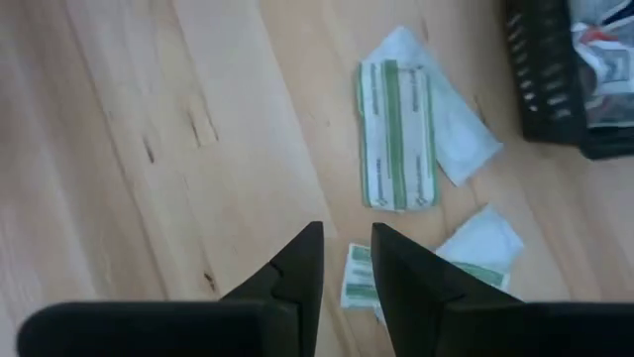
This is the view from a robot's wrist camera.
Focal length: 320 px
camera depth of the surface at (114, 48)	7.0 inches
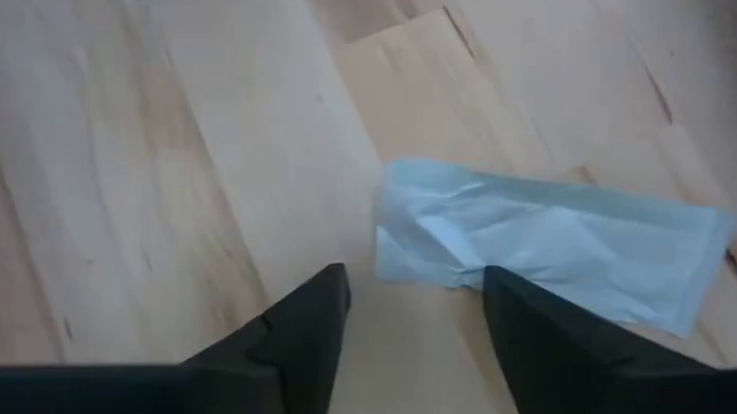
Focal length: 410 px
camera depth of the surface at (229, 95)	4.3 inches
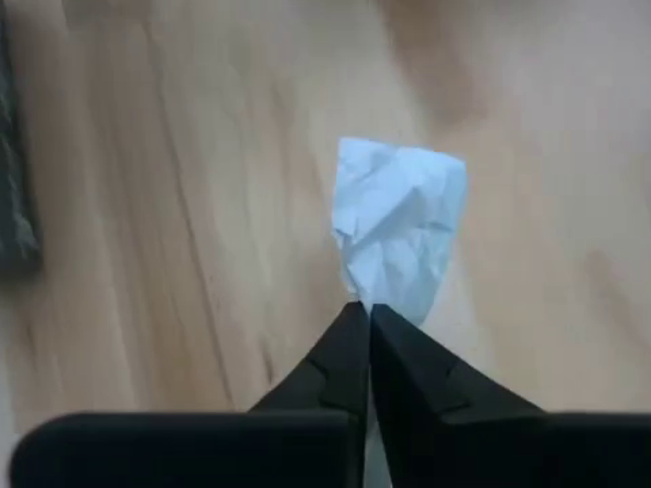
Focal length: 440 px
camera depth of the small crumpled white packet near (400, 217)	4.5 inches
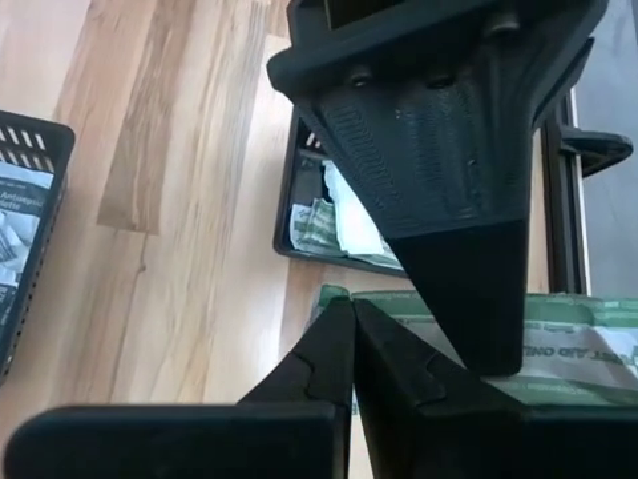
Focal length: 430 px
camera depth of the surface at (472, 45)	3.2 inches
